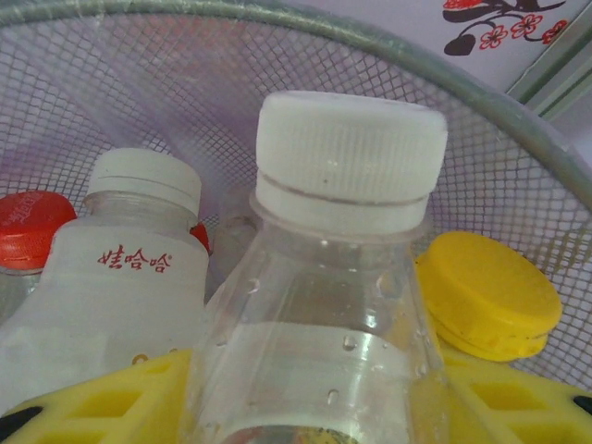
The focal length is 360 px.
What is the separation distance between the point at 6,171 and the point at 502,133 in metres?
0.174

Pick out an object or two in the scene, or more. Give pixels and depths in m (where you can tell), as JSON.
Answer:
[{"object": "clear white-capped bottle", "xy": [338, 277]}, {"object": "bin", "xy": [166, 83], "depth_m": 0.131}]

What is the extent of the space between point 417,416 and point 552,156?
8.8 centimetres

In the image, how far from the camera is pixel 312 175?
0.242 feet

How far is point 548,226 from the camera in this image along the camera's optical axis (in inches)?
4.55

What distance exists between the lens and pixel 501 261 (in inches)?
4.60

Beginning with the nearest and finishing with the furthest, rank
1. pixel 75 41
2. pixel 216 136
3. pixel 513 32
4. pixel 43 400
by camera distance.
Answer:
pixel 43 400 < pixel 75 41 < pixel 216 136 < pixel 513 32

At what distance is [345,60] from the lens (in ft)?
0.400

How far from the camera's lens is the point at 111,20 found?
0.359 ft

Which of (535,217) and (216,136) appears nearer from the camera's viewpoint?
(535,217)

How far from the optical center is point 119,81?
126mm

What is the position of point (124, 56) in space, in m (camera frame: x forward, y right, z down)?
(0.119, -0.058, -0.056)

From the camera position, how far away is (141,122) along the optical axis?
5.66 inches

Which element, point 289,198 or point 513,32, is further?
point 513,32

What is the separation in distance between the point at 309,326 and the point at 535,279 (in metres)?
0.083

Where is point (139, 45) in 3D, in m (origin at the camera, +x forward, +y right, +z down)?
(0.118, -0.053, -0.058)

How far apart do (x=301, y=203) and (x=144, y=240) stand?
0.067 metres

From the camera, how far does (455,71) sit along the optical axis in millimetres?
116
